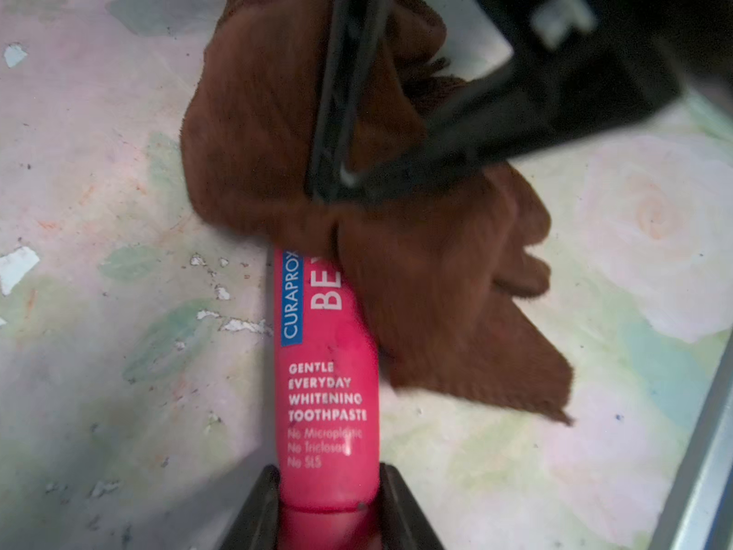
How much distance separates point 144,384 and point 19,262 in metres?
0.062

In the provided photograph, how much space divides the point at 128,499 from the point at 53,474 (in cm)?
2.4

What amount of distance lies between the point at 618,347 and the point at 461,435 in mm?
73

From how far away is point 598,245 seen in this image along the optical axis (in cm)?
14.3

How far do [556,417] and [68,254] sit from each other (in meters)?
0.183

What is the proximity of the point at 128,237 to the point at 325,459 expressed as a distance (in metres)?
0.100

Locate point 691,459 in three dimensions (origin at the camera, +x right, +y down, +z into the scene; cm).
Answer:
(11.6, 6.2, 12.3)

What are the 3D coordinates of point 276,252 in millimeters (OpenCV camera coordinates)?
(-30, -7, 98)

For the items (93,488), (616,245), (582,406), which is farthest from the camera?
(616,245)

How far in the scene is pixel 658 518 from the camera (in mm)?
114

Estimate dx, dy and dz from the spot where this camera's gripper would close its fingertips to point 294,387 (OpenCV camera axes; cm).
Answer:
(-0.9, -2.5, -1.1)

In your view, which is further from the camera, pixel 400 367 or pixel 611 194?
pixel 611 194

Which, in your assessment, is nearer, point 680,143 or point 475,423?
point 475,423

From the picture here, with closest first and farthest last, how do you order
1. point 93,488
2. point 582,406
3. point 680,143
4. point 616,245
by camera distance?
point 93,488
point 582,406
point 616,245
point 680,143

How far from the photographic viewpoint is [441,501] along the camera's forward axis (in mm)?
100

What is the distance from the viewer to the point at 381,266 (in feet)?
0.301

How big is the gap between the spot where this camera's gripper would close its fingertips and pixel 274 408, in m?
0.024

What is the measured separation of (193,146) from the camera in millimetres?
104

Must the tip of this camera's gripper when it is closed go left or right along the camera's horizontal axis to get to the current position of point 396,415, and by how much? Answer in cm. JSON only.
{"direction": "right", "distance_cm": 2.1}

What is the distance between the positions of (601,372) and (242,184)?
145 millimetres

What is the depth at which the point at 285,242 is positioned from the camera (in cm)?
9.5

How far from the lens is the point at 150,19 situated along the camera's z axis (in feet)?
0.440

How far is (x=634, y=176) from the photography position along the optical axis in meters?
0.158

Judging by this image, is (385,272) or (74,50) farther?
(74,50)

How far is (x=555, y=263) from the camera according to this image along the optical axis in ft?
0.446

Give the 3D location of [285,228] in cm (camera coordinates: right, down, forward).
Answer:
(-2.6, -1.3, 9.5)

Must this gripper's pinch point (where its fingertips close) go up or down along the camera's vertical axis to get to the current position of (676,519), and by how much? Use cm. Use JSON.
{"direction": "down", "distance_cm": 2.4}
